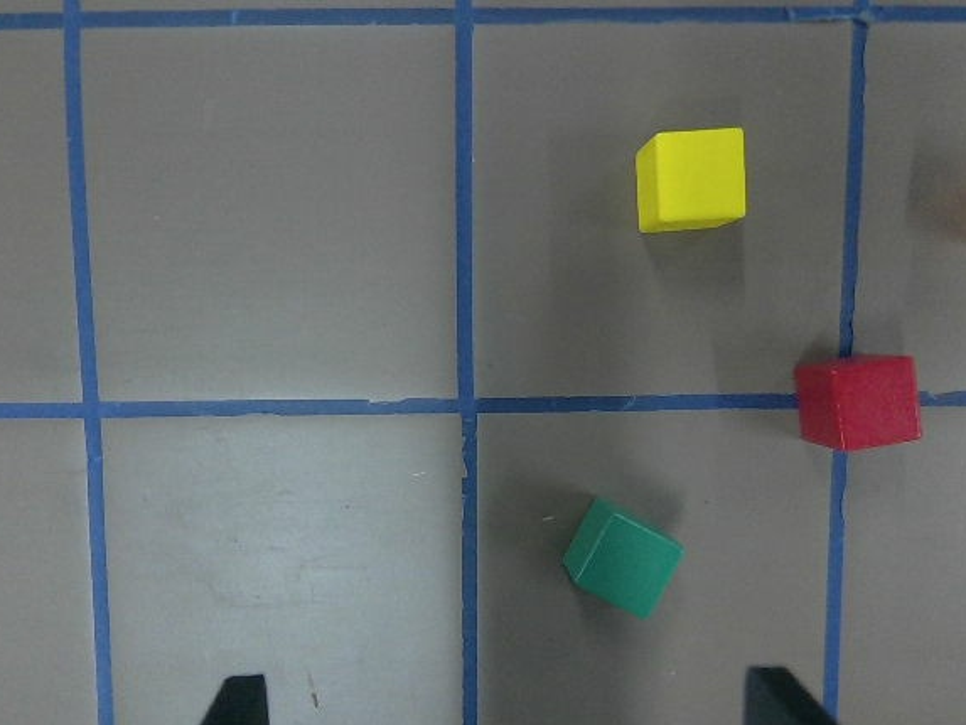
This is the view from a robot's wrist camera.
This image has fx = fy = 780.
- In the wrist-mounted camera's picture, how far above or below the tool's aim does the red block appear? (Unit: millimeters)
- 29 mm up
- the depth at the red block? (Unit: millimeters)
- 451 mm
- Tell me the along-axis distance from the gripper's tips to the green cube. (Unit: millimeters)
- 293 mm
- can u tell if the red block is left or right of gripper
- right
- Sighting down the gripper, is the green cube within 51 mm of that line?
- no
